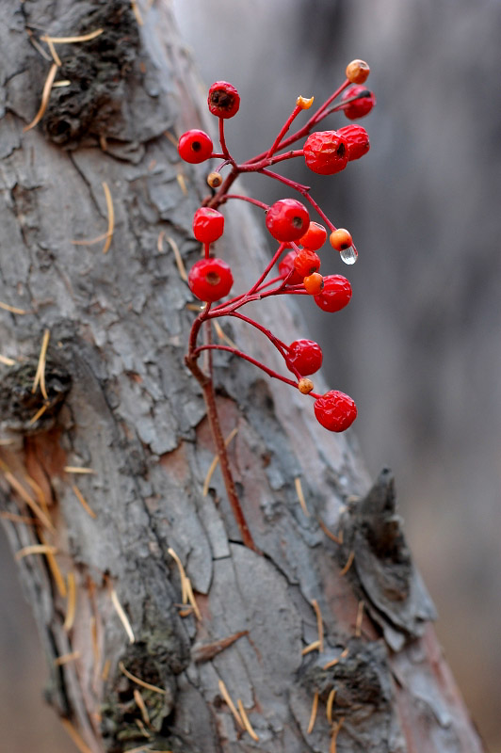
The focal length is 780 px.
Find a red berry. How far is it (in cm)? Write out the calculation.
Position in the image: (326, 152)
Edges: (309, 136), (342, 169)
Span in pixels = √((342 − 309)² + (169 − 136)²) = 47 px
Actual span ≈ 1.0 cm
Distance = focal length × actual span ÷ span in pixels = 780 × 1.0 ÷ 47 = 16.6 cm
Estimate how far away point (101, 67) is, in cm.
24.2
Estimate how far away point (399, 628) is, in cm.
24.9
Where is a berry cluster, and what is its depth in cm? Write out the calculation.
Position in the image: (282, 230)
Edges: (271, 374), (299, 97)
Span in pixels = √((299 − 271)² + (374 − 97)²) = 278 px
Actual span ≈ 6.2 cm
Distance = focal length × actual span ÷ span in pixels = 780 × 6.2 ÷ 278 = 17.4 cm
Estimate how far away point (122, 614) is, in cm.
24.0
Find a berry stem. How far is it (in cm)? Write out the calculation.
Position in the image: (283, 131)
Edges: (266, 158), (298, 106)
Span in pixels = √((298 − 266)² + (158 − 106)²) = 61 px
Actual span ≈ 1.3 cm
Distance = focal length × actual span ÷ span in pixels = 780 × 1.3 ÷ 61 = 16.6 cm
